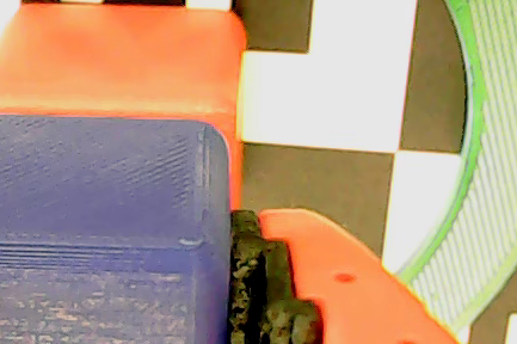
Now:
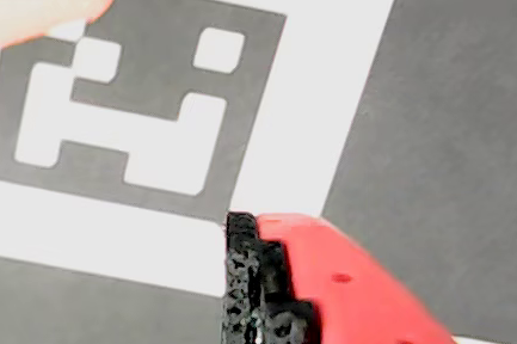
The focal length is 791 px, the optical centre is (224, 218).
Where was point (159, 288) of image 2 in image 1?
out of view
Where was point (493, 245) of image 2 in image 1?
out of view
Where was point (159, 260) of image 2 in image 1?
out of view
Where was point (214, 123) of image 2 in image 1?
out of view
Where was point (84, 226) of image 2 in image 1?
out of view
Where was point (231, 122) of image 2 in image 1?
out of view
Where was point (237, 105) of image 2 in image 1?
out of view
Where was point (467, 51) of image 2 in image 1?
out of view
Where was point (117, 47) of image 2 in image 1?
out of view
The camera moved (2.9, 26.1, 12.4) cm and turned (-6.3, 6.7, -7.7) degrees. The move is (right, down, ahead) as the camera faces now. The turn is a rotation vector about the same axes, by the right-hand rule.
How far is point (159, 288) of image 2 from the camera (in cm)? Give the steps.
Same point in image 1: out of view, so can't triangulate
Estimated depth ≈ 31.3 cm
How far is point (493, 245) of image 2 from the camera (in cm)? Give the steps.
Same point in image 1: out of view, so can't triangulate
Estimated depth ≈ 31.4 cm
